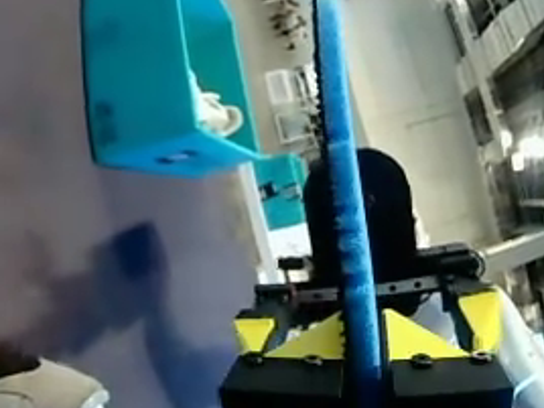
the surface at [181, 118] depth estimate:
45.9 cm
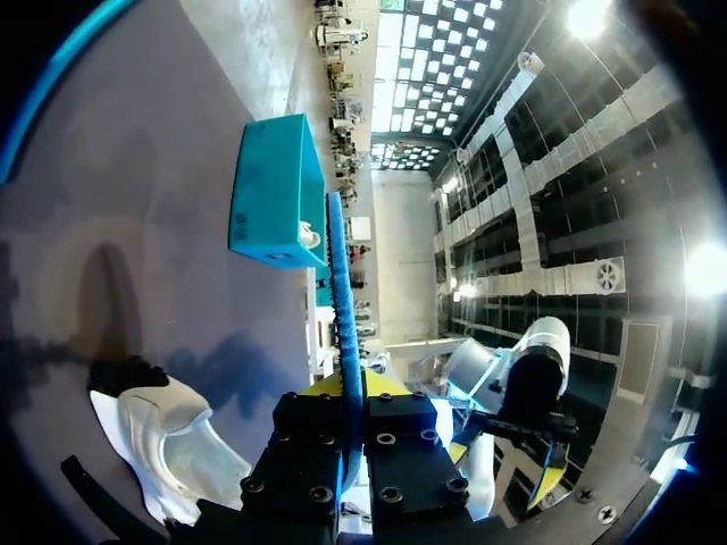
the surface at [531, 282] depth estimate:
449.3 cm
